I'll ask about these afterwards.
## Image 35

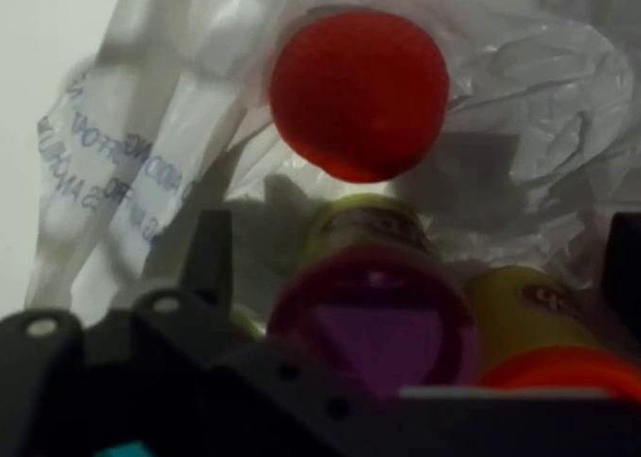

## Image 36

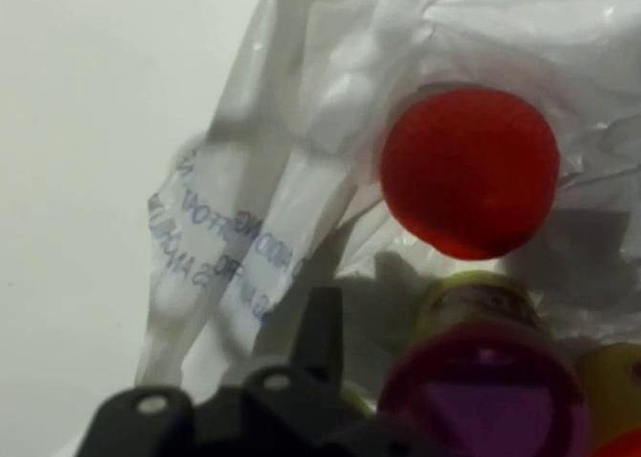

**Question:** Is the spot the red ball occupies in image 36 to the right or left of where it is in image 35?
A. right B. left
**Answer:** A.

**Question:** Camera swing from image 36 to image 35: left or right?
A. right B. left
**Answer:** A.

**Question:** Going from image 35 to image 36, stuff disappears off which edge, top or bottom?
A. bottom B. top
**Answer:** A.

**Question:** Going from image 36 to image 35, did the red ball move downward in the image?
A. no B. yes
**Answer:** A.

